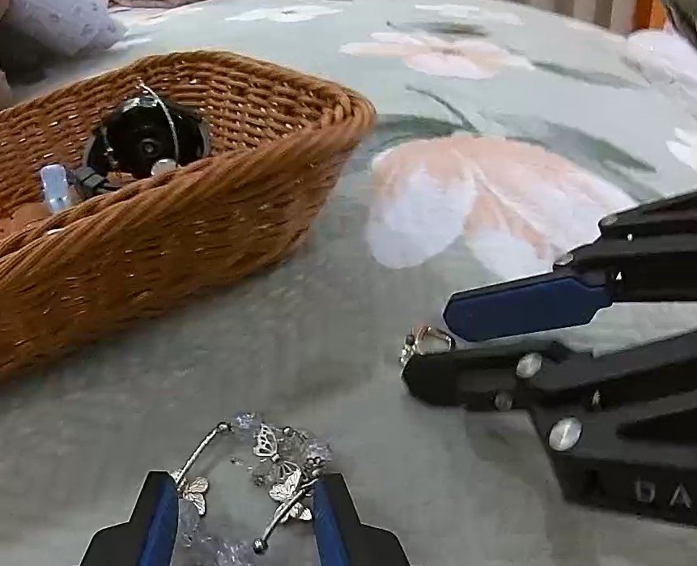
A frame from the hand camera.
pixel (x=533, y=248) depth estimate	8.6 in.
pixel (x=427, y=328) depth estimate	7.0 in.
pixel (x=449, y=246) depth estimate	8.5 in.
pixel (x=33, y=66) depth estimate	24.7 in.
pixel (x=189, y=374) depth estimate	6.3 in.
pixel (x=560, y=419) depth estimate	4.0 in.
